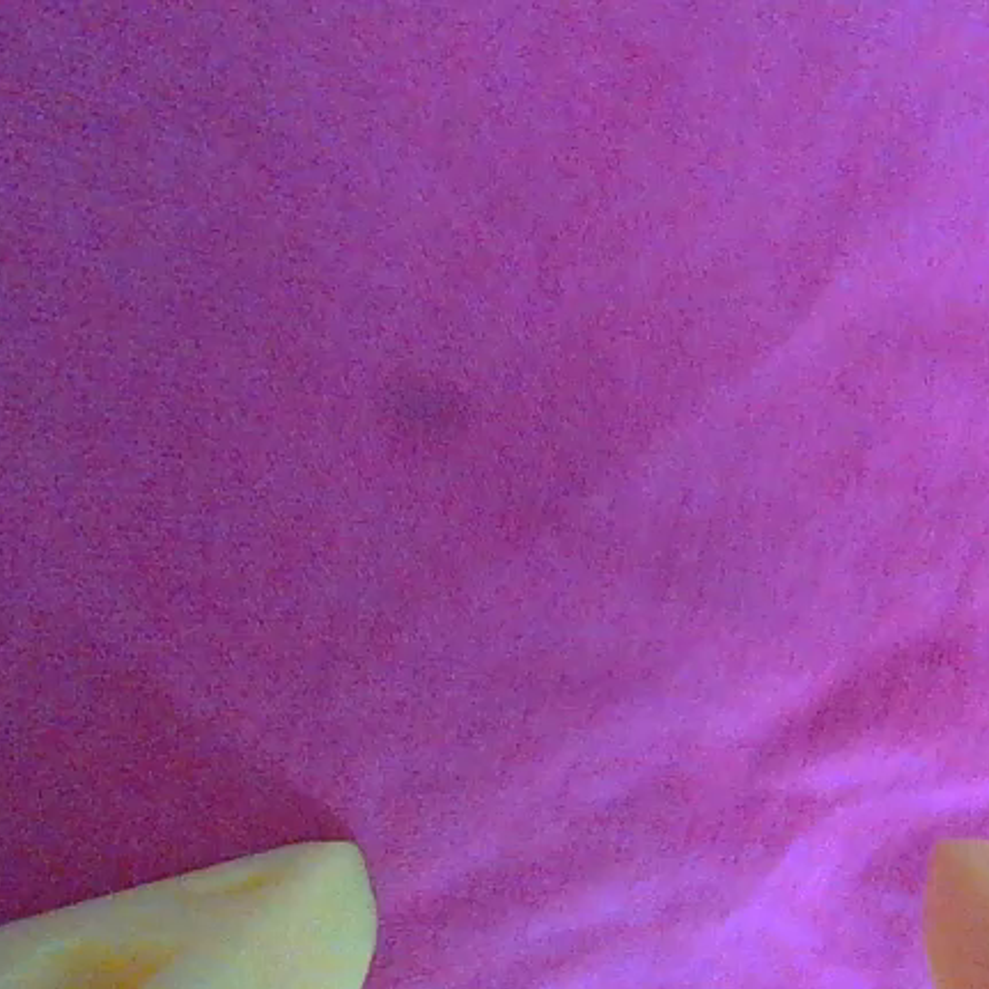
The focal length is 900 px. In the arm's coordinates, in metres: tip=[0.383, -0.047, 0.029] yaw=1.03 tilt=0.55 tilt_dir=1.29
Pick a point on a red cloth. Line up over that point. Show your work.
Red cloth: pixel (648, 464)
Where the gripper would land: (631, 883)
Offset right in the picture ≈ 0.003 m
Offset up in the picture ≈ 0.044 m
Picture right, in the arm's axes = (cos(yaw), sin(yaw)) = (cos(1.03), sin(1.03)) = (0.515, 0.857)
Picture up, in the arm's axes = (-sin(yaw), cos(yaw)) = (-0.857, 0.515)
Move = offset right × picture right + offset up × picture up = 0.003 × (0.515, 0.857) + 0.044 × (-0.857, 0.515) = (-0.036, 0.025) m
New position = tip + move = (0.383, -0.047) + (-0.036, 0.025) = (0.347, -0.022) m
Length of the move = √((-0.036)² + 0.025²) = 0.044 m
Lined up to begin with (within 0.02 m)? 0.044 ≥ 0.02, so no
